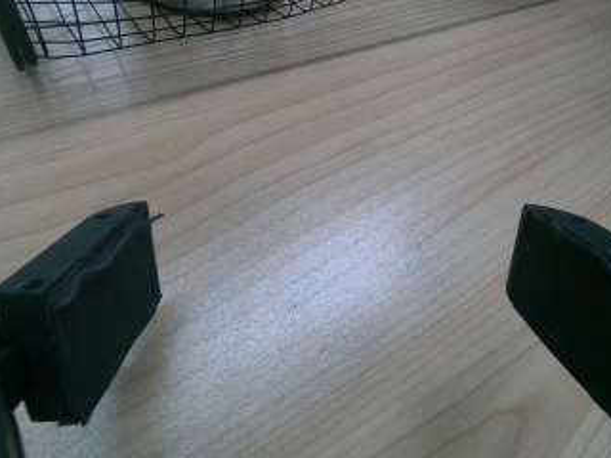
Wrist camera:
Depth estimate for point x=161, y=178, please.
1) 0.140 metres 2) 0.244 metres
1
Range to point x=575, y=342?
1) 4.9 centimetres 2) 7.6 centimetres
2
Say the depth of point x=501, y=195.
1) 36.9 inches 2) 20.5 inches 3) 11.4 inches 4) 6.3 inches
4
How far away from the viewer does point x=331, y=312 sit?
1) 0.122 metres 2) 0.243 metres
1
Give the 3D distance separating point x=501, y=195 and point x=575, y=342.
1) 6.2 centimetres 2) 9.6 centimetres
2
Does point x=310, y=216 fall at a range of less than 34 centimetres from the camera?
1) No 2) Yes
2
